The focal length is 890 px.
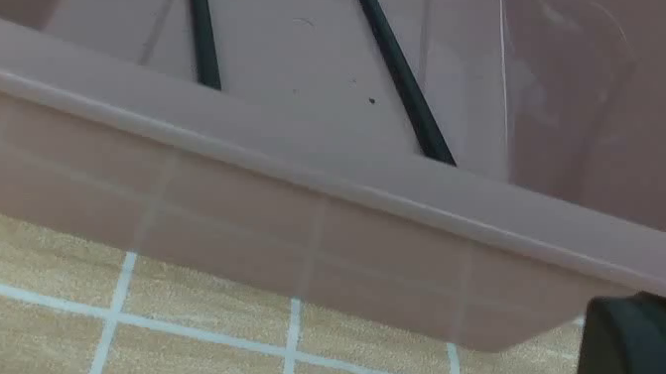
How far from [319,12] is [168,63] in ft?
0.237

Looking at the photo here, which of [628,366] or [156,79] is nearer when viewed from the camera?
[628,366]

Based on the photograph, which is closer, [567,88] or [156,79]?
[156,79]

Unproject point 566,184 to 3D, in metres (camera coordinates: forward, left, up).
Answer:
(0.290, -0.075, 0.001)

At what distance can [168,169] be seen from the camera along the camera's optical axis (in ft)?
0.646

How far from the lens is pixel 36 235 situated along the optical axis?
23.9cm

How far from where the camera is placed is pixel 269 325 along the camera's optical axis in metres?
0.246

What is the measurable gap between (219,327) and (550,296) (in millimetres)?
86

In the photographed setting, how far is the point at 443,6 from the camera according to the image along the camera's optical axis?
0.373 m

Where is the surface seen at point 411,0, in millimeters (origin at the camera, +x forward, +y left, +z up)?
(368, -32, 77)

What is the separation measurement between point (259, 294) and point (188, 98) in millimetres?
94

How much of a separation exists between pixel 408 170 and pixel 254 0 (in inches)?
6.86

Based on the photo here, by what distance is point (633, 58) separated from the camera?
0.282 meters

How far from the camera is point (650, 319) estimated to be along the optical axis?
108mm

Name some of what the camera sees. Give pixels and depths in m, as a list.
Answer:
- box (269, 133): 0.172 m

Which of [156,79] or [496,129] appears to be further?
[496,129]

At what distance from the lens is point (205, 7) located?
0.318 m

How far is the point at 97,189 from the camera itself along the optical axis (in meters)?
0.214
